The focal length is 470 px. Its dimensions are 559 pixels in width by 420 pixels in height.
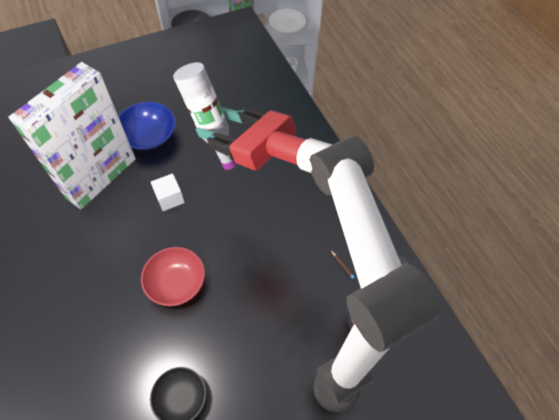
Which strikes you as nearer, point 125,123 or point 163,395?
point 163,395

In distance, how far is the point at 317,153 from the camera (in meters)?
0.726

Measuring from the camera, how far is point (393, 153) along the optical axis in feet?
8.088

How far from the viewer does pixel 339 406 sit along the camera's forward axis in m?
0.934

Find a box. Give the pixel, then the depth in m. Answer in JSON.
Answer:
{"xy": [76, 134], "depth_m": 1.046}

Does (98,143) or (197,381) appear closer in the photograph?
(197,381)

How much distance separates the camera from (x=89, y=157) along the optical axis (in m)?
1.121

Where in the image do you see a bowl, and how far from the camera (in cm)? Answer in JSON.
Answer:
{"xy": [147, 124], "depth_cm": 133.4}

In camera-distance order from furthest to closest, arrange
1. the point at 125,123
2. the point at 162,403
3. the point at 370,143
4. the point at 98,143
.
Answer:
the point at 370,143 > the point at 125,123 > the point at 98,143 > the point at 162,403

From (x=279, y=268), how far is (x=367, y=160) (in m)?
0.469

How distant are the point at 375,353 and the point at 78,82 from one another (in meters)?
0.811

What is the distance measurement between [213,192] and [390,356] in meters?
0.590

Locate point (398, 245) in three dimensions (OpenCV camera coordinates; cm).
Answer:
(29.4, 8.7, 115.7)

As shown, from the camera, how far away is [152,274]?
1.090m

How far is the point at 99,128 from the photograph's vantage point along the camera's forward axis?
1.097 meters

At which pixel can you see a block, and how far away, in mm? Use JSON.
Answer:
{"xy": [168, 192], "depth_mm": 1157}

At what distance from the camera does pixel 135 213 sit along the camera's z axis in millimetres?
1190

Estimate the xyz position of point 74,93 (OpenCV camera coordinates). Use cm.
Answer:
(-42.9, -24.4, 98.2)

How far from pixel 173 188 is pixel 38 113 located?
0.340 meters

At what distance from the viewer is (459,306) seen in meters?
2.045
